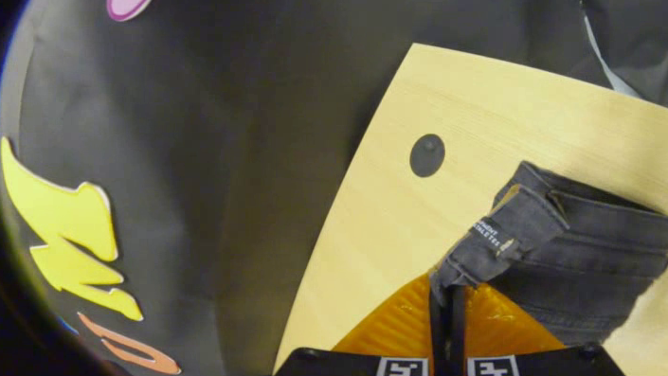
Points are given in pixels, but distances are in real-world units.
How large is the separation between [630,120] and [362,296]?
396 millimetres

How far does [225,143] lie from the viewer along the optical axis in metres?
0.366

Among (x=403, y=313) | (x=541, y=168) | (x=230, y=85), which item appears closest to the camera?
(x=403, y=313)

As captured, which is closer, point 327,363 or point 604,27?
point 327,363

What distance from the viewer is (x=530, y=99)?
0.231 meters

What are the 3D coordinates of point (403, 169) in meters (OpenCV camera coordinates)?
(0.086, -0.027, 0.371)

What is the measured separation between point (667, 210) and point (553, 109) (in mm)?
147

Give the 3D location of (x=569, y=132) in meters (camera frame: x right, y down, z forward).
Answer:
(0.194, -0.050, 0.194)

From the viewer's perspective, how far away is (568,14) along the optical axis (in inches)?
15.30

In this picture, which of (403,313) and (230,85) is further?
(230,85)

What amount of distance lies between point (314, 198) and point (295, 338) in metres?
0.360

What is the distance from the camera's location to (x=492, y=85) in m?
0.272

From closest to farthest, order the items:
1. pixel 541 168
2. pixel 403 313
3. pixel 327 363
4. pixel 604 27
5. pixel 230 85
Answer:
1. pixel 327 363
2. pixel 403 313
3. pixel 541 168
4. pixel 230 85
5. pixel 604 27

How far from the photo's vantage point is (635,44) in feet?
1.272

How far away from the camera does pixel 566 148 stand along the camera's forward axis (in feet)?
0.640

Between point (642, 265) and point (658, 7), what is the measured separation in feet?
2.290

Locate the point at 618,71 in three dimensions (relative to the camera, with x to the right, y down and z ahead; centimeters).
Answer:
(77.5, -36.6, 51.1)

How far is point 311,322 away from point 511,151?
1.576 ft

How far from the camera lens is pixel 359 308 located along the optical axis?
16.05 inches

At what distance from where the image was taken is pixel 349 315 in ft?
1.404

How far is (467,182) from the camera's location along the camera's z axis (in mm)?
282

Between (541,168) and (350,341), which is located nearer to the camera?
(350,341)

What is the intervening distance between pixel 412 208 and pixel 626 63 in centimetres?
80.0
